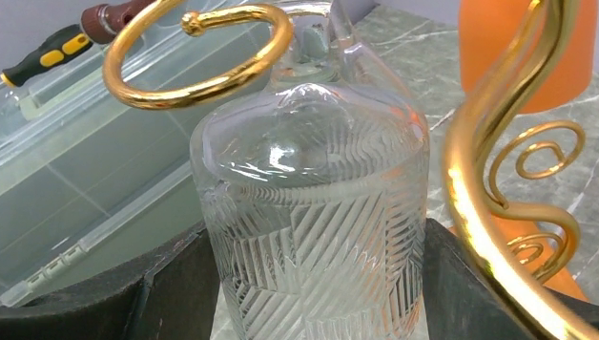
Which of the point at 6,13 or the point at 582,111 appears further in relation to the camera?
the point at 6,13

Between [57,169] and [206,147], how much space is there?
1.133 ft

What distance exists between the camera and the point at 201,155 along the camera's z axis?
0.109 m

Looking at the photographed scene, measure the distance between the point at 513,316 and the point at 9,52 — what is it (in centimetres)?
59.0

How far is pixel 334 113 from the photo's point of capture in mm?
99

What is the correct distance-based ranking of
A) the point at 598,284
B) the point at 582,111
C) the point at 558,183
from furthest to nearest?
1. the point at 582,111
2. the point at 558,183
3. the point at 598,284

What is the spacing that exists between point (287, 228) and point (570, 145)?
432 mm

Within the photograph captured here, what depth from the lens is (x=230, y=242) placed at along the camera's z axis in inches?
4.44

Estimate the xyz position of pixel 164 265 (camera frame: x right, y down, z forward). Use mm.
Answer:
(-31, 22, 100)

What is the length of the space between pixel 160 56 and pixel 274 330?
343 millimetres

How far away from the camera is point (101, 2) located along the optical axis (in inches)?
20.66

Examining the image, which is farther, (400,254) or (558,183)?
(558,183)

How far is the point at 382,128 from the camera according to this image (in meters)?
0.099

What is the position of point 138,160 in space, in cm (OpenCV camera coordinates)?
(-15.8, -0.9, 42.5)

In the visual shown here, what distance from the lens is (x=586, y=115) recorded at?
433 millimetres

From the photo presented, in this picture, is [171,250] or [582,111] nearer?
[171,250]

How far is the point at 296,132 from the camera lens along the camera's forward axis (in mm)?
100

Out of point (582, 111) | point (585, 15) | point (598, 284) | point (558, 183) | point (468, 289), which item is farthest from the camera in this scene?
point (582, 111)

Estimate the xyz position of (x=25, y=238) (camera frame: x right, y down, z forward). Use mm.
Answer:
(-254, 64, 407)

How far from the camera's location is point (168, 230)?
482mm

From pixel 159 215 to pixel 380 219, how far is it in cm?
39.4

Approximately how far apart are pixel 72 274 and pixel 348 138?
0.427 metres

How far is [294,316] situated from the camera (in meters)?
0.116
